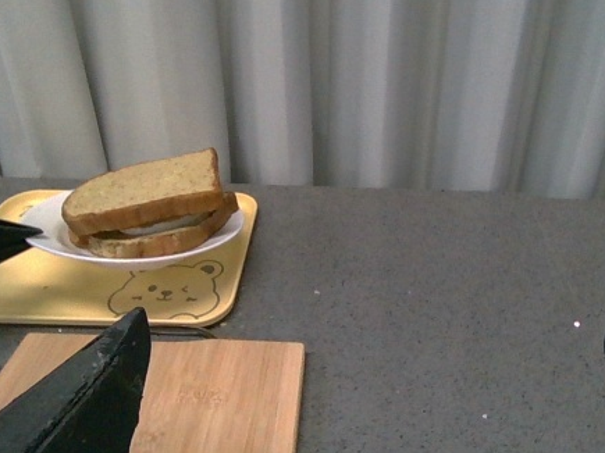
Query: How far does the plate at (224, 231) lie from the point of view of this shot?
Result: 53.2cm.
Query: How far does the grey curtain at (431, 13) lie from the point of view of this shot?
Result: 63.3cm.
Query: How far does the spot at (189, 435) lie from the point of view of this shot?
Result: 38.7cm.
